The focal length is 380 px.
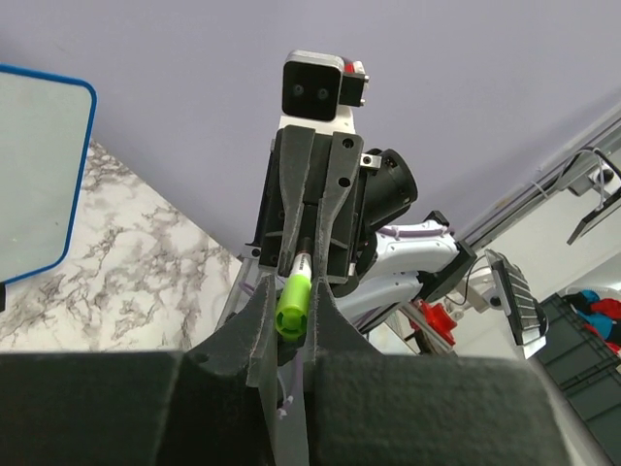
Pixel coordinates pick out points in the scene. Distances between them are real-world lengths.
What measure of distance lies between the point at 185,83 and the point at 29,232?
40.2cm

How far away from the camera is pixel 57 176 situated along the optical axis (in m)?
0.380

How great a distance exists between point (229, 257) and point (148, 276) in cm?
21.2

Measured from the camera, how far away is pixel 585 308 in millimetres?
2135

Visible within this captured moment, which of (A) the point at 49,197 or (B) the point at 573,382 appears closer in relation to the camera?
(A) the point at 49,197

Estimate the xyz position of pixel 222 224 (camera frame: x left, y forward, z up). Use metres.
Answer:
(0.190, 0.793, 0.027)

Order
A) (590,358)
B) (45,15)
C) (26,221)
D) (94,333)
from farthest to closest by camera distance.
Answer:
(590,358) > (45,15) > (94,333) > (26,221)

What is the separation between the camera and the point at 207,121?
2.298ft

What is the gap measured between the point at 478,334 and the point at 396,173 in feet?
7.617

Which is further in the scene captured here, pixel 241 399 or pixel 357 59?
pixel 357 59

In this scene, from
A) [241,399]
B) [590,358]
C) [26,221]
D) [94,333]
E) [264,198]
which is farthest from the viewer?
[590,358]

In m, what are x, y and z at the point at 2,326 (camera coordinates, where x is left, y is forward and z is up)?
(0.305, 0.369, -0.087)

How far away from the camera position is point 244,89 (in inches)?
26.53

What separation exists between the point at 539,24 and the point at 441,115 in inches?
7.63

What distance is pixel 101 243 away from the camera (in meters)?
0.534

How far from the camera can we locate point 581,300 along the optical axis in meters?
2.159

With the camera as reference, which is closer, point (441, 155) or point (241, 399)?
point (241, 399)

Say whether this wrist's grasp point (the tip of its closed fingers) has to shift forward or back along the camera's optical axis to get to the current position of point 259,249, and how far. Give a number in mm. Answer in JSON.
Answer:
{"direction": "forward", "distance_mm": 108}

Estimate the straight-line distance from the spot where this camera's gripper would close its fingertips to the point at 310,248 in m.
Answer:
0.050

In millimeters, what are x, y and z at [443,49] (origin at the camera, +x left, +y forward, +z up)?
(-214, 620, 310)

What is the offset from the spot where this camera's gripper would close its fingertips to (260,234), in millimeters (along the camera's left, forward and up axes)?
(30, 116, 21)

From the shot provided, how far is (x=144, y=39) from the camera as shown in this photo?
0.642 meters

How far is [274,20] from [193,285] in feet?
1.492

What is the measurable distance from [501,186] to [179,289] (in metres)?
0.608

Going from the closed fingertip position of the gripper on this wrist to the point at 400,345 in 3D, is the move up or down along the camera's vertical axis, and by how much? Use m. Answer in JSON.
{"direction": "down", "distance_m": 0.278}

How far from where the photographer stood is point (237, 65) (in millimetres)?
656

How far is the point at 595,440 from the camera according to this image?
1.971 m
